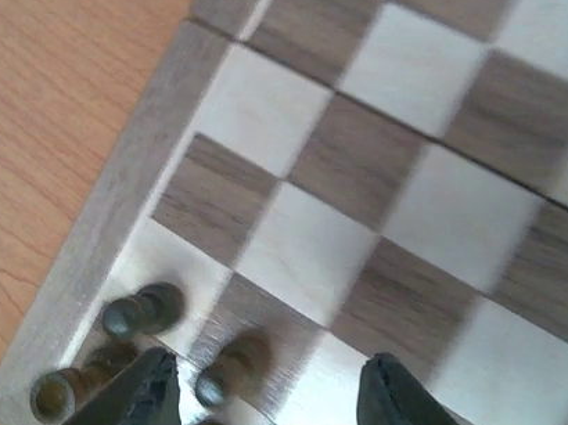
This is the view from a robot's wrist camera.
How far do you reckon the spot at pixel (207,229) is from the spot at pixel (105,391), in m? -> 0.089 m
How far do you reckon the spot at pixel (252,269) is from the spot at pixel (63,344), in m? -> 0.066 m
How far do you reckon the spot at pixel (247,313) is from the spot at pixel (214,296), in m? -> 0.011 m
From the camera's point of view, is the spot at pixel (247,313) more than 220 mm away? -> nope
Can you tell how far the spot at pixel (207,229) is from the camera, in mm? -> 159 mm
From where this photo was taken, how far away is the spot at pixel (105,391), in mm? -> 72 mm
